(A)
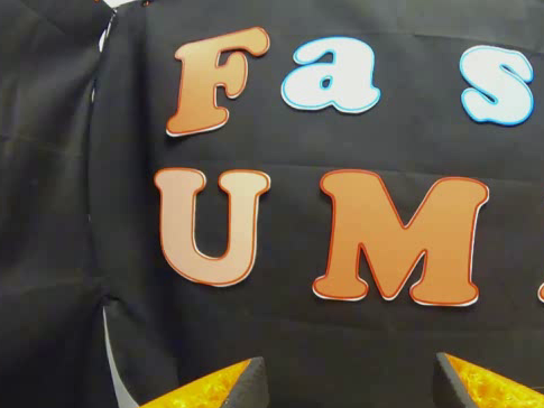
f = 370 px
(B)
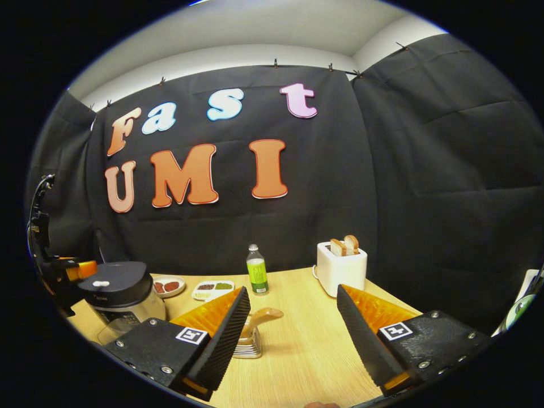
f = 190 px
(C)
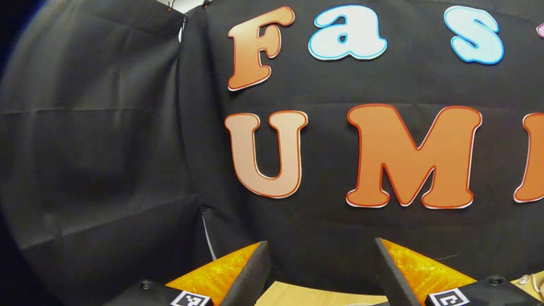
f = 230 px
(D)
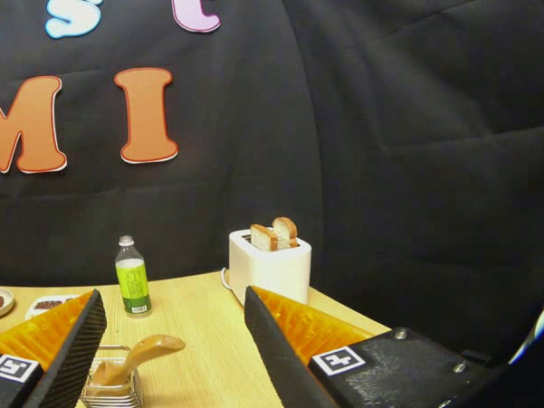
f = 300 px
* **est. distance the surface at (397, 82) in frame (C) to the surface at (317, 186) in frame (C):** 403 mm
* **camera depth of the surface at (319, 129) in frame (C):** 600 mm
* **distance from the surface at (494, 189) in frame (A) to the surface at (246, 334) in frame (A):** 681 mm
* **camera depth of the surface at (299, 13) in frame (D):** 883 mm
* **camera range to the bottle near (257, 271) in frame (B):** 564 mm
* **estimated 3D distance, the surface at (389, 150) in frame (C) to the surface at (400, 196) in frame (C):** 150 mm
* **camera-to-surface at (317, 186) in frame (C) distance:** 625 mm
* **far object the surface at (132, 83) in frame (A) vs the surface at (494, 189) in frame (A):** the surface at (132, 83) in frame (A)
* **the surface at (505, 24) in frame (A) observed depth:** 676 mm
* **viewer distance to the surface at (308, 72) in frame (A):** 803 mm
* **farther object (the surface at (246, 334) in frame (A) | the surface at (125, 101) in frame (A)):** the surface at (125, 101) in frame (A)
